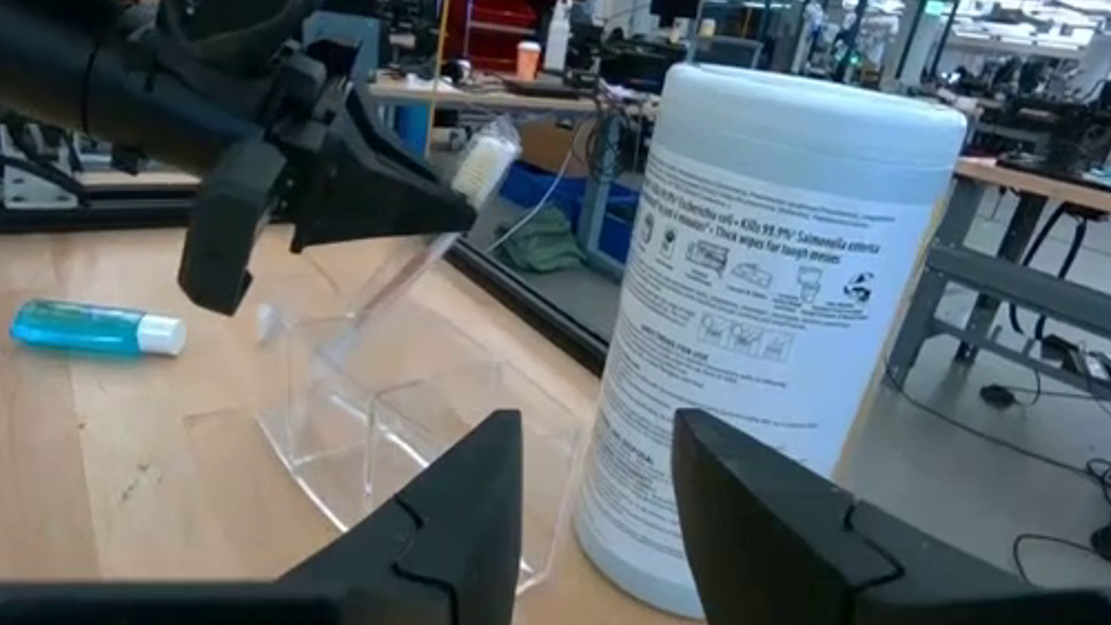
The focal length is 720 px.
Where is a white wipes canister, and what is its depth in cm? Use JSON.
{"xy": [768, 333], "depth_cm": 24.5}
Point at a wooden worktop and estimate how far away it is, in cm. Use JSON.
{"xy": [14, 464], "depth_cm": 32.2}
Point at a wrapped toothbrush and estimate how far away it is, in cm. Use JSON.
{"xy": [395, 264], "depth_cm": 37.4}
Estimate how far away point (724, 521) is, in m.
0.084
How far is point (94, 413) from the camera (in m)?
0.368
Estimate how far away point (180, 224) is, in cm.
63.6
